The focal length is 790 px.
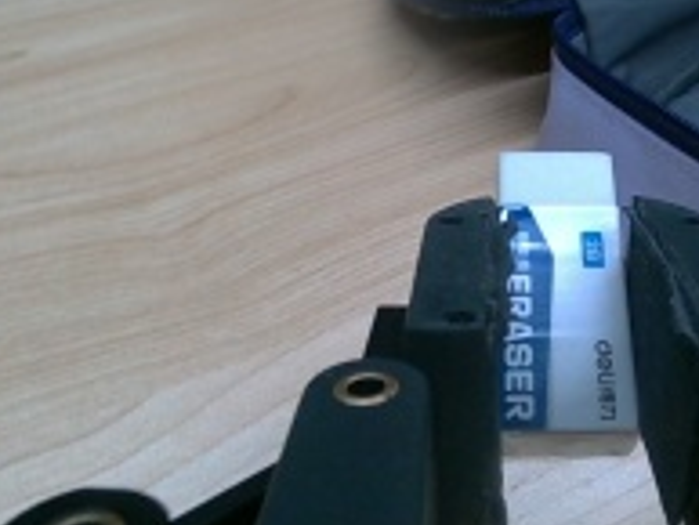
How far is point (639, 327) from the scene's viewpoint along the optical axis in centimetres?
9.5

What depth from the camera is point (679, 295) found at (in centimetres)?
8.0

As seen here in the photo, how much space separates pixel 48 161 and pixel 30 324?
6.0 cm

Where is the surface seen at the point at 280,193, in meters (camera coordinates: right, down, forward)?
(-0.018, -0.019, 0.224)

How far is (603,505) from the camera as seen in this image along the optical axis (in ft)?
0.51

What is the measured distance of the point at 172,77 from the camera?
0.868 ft

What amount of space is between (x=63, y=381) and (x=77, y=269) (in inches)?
1.32

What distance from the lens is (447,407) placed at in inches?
3.03

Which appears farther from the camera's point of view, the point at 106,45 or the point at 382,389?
the point at 106,45

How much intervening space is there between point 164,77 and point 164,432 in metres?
0.13

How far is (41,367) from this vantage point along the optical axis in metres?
0.19

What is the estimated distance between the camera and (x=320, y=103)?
0.25 meters

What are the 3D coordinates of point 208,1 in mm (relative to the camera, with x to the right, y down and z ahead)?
(-50, -95, 295)

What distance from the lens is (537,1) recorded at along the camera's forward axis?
216 mm

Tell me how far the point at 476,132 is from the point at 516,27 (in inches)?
2.36

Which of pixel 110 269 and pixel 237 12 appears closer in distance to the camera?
pixel 110 269

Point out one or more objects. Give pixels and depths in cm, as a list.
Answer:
- white eraser (559, 313): 10.5 cm

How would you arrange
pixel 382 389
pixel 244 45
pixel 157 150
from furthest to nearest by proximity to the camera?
pixel 244 45 → pixel 157 150 → pixel 382 389
